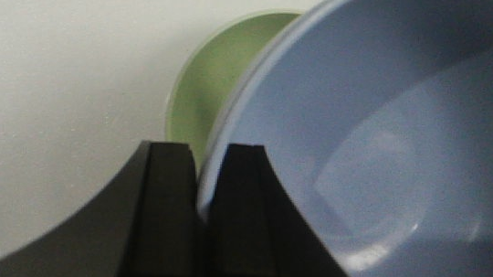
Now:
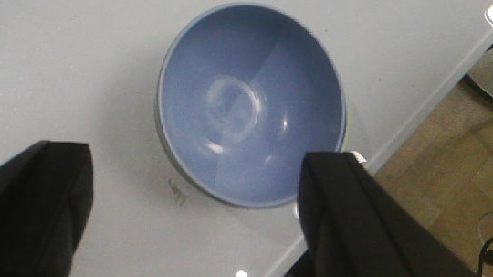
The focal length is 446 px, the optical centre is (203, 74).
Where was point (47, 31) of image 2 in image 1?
[23, 13]
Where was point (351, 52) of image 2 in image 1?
hidden
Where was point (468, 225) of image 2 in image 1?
hidden
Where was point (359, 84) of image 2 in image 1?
hidden
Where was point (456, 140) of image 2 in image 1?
hidden
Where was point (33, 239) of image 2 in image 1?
on the gripper
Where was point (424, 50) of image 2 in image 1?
hidden
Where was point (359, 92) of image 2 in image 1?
hidden
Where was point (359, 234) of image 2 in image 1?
on the gripper
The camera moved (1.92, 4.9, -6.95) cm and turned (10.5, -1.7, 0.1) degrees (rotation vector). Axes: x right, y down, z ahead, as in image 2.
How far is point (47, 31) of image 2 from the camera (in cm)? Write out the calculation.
Match in image 1: (23, 13)
Lens distortion: small
Without the rotation = (23, 13) rotated by (-10.5, 1.7, -0.1) degrees = (40, 96)
Disparity in y = 96 - 31 = 65 px
Pixels from centre = 96 - 74 = 22 px
Depth = (focal length · move down - pixels from centre · move ahead) / disparity = (446 · 4.9 - 22 · (-6.95)) / 65 = (2185.4 - (-152.9)) / 65 = 2338.3 / 65 = 36.0 cm
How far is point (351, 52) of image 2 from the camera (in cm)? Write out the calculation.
Match in image 1: hidden, so can't triangulate
Estimated depth ≈ 38.4 cm
